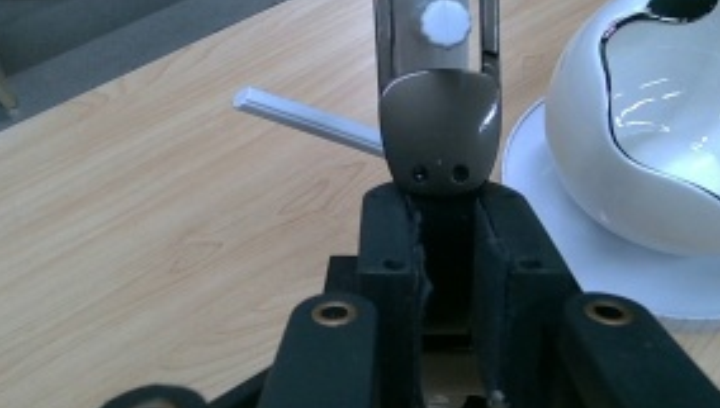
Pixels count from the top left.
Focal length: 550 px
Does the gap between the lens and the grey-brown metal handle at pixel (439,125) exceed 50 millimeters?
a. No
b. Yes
b
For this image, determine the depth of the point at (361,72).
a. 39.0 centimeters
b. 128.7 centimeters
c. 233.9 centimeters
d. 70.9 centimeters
a
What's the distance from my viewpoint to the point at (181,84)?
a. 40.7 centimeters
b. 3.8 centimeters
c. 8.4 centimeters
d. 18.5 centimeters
a
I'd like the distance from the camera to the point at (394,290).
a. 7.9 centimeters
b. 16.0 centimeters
a
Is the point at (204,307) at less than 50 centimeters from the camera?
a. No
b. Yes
b
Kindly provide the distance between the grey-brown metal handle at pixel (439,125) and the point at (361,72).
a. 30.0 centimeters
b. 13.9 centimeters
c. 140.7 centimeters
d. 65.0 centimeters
a
